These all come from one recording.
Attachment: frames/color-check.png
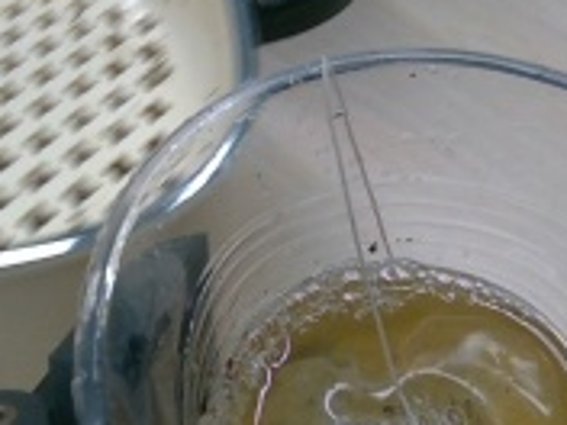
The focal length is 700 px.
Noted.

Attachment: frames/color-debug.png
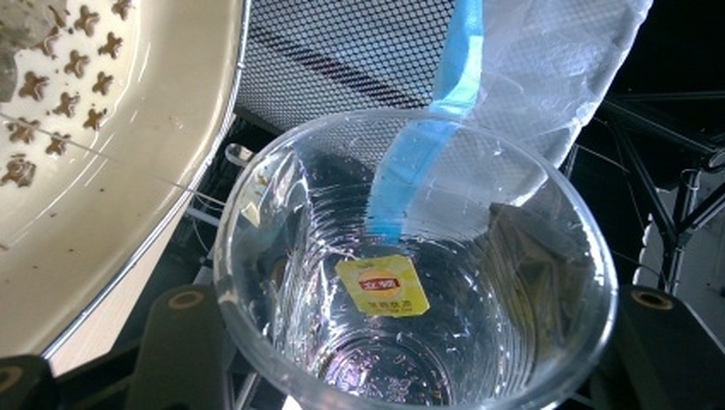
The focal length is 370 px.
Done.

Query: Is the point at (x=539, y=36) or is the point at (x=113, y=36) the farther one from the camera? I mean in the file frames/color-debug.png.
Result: The point at (x=539, y=36), it's more distant.
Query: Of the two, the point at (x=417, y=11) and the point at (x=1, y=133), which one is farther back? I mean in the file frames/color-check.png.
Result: The point at (x=417, y=11) is the more distant one.
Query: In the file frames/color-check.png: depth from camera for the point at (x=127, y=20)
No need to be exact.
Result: About 209 mm.
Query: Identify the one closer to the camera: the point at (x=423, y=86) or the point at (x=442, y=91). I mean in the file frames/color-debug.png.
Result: Should be the point at (x=442, y=91).
